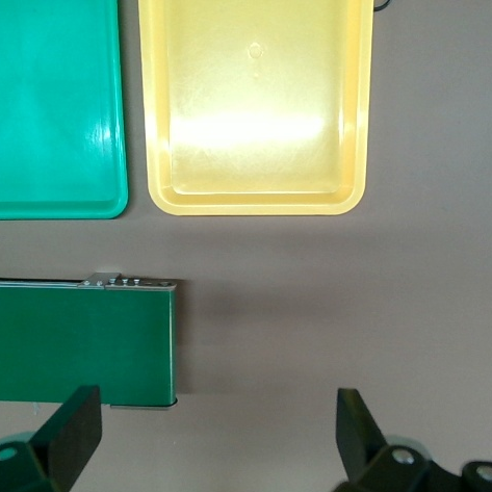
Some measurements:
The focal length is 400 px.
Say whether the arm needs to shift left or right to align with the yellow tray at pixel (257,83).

Right, that's it.

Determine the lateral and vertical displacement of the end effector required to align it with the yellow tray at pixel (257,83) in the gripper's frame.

The gripper should go 2.4cm right and 22.5cm up.

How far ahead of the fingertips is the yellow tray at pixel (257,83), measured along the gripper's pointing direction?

That'd be 35.4cm.

